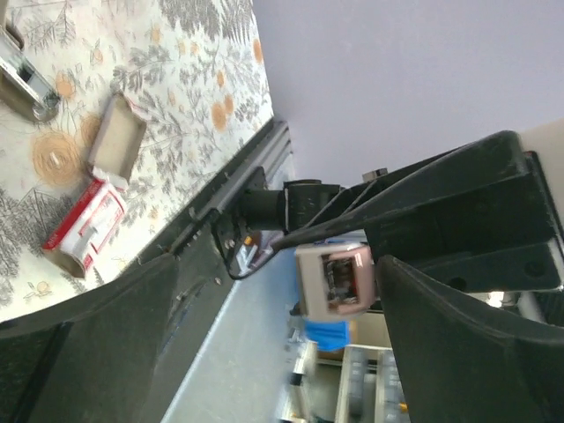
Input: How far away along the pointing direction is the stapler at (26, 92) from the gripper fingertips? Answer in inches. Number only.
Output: 4.4
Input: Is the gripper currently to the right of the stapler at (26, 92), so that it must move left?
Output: Yes.
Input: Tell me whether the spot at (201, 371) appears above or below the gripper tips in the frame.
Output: Below.
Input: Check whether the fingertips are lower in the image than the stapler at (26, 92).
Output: Yes.
